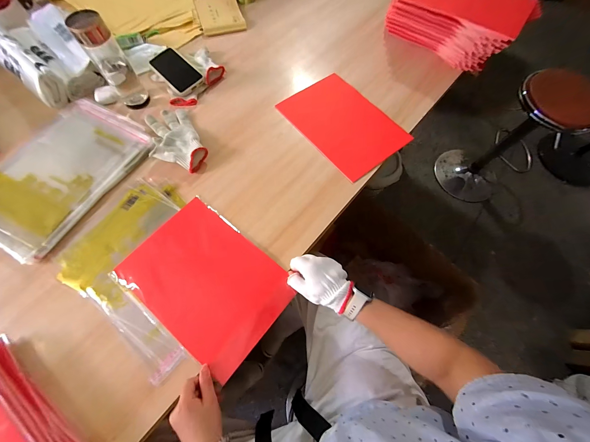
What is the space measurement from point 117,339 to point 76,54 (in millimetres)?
691

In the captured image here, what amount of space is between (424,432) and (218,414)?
28.2 cm

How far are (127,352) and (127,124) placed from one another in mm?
497

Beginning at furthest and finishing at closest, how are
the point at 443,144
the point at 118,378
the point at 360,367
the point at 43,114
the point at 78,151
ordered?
the point at 443,144 > the point at 43,114 > the point at 78,151 > the point at 360,367 > the point at 118,378

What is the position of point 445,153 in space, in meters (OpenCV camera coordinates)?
(0.952, -0.423, 1.572)

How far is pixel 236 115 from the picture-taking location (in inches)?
24.93

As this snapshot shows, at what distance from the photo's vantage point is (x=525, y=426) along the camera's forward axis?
0.187 meters

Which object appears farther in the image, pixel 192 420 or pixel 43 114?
pixel 43 114

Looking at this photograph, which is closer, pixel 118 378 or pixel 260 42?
pixel 118 378

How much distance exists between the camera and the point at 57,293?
0.452 metres

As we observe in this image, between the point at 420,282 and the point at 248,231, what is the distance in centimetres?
74.3

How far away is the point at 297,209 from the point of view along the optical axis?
0.533m

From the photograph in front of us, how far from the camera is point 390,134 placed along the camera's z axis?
624 millimetres

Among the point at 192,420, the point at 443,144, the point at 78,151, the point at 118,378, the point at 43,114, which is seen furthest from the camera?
the point at 443,144

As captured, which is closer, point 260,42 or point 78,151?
point 78,151

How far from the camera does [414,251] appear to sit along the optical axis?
86.2 centimetres

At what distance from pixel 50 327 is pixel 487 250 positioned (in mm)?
1536

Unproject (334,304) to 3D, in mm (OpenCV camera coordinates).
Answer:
(67, 142, 422)

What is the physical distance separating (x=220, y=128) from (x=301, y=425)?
2.118ft

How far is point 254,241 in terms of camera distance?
0.504 meters

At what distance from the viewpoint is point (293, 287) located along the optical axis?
451 mm

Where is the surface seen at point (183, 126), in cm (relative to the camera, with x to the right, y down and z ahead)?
(-26.8, -22.8, 60.1)

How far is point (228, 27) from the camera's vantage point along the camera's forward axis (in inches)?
29.78
